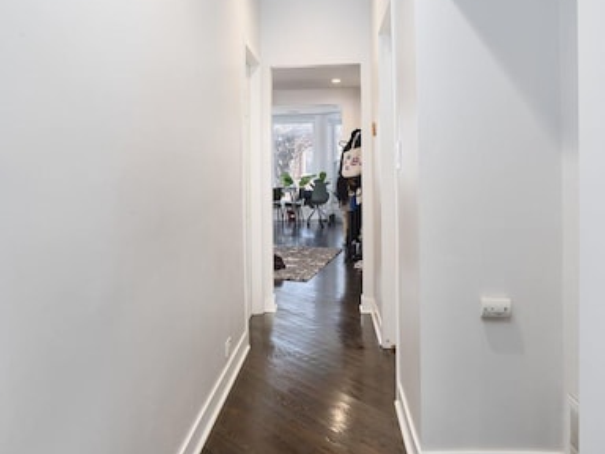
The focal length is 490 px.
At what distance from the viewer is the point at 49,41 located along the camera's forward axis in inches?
39.9

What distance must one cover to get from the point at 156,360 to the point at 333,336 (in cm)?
216

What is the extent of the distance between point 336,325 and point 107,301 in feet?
9.24

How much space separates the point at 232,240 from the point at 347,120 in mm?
5595

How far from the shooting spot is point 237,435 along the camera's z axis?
237cm

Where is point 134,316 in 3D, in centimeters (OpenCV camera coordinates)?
(-52, 27, 153)

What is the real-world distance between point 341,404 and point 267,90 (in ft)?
8.34

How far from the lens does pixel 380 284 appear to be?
3841 mm

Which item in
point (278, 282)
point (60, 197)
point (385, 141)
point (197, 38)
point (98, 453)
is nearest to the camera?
point (60, 197)

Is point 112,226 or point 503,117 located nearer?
point 112,226

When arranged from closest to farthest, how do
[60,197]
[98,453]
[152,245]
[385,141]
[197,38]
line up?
[60,197] → [98,453] → [152,245] → [197,38] → [385,141]

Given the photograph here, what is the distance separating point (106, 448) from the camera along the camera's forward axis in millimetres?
1359

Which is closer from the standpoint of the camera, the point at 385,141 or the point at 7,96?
the point at 7,96

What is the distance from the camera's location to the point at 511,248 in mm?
2008

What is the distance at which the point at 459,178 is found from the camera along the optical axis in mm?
1969

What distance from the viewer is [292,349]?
347cm

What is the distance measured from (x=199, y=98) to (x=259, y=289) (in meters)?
2.27

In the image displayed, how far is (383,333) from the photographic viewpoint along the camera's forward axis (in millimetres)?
3574

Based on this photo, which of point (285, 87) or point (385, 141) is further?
point (285, 87)

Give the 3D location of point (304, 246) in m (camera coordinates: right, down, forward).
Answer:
(0.02, 0.28, 7.64)

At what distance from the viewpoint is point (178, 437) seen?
1.98 meters

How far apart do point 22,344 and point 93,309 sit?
294 mm

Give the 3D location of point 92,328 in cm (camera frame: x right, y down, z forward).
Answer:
(-54, 26, 126)
